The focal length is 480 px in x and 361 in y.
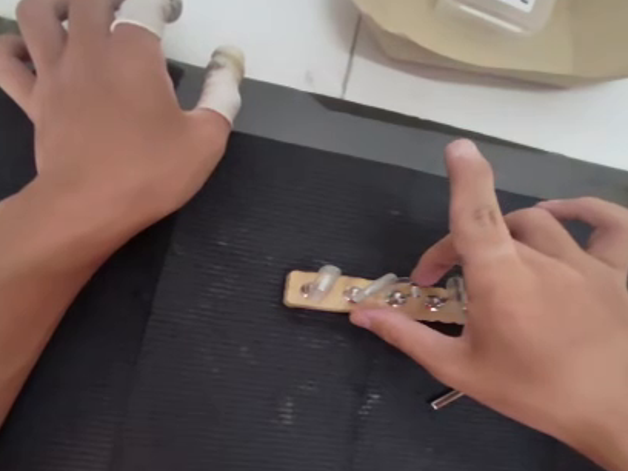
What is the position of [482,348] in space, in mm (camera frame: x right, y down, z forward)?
(66, 58, 183)

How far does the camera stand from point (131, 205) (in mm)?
201

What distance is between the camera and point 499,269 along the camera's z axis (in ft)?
0.598

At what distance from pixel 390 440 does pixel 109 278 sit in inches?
6.90

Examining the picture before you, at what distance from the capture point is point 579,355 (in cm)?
16.6

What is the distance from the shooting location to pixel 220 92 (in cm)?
25.0

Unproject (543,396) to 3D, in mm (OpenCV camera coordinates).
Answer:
(86, 79, 170)

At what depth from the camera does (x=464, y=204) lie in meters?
0.195

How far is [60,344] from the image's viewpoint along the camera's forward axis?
200mm

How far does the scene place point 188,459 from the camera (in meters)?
0.192

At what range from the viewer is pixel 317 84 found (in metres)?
0.304

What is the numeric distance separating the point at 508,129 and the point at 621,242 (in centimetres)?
14.5

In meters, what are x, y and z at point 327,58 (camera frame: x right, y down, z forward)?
(0.006, -0.122, 0.312)

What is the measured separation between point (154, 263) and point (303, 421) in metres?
0.125

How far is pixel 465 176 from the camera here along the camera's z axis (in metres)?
0.199

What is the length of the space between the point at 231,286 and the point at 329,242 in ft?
0.200
